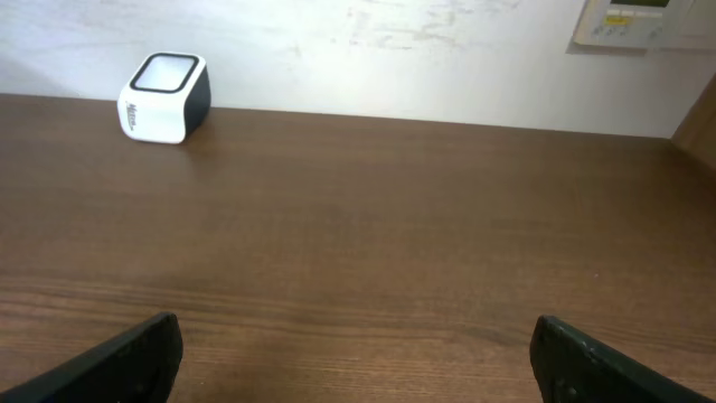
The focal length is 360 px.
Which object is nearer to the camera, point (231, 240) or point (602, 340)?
point (602, 340)

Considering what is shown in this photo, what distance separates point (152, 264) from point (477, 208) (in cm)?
34.1

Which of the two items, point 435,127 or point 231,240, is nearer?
point 231,240

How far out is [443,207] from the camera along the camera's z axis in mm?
420

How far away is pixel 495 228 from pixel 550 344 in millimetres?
325

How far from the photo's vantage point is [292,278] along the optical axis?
0.32 meters

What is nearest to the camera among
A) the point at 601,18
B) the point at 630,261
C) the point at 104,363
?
the point at 104,363

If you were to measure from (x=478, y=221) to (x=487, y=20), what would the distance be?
0.32m

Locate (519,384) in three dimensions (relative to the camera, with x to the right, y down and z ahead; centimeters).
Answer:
(11.6, 12.9, 25.3)

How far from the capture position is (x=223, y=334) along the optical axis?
10.57 inches

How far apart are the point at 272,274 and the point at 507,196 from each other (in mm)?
299

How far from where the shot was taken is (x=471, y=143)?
0.56 metres

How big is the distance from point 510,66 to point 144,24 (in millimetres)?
562

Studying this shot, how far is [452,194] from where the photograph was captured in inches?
17.44

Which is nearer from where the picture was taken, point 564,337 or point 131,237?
point 564,337

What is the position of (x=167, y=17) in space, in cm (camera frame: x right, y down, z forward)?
(-27.7, -27.0, 53.2)

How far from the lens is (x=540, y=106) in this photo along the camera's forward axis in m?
0.60

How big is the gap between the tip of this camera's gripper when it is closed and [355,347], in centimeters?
18.8

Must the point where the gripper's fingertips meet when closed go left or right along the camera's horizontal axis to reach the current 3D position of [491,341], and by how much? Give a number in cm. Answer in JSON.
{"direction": "right", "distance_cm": 10.6}

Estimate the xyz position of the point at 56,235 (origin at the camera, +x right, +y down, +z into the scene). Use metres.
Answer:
(-0.281, 0.033, 0.339)

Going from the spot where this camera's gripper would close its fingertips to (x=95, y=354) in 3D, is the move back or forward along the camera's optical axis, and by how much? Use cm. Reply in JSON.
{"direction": "back", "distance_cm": 2.6}

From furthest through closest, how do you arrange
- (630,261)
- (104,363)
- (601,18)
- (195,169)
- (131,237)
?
(601,18)
(195,169)
(630,261)
(131,237)
(104,363)

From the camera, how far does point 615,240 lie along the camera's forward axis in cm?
39.5

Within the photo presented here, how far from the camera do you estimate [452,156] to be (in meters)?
0.52

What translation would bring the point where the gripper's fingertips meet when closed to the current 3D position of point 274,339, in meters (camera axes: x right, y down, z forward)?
(-0.059, 0.068, 0.173)

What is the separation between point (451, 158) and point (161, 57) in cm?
44.2

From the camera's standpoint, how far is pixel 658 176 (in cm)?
52.2
